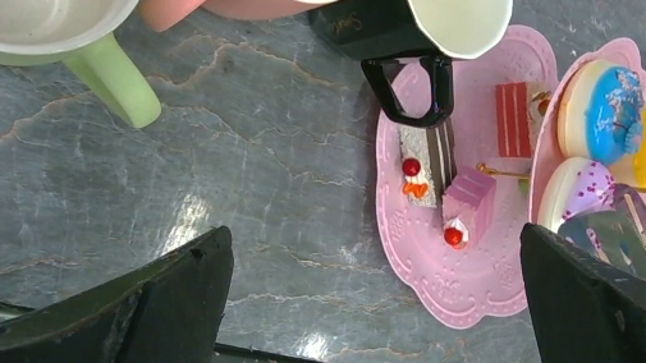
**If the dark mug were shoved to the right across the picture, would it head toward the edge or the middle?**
the edge

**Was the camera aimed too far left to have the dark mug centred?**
yes

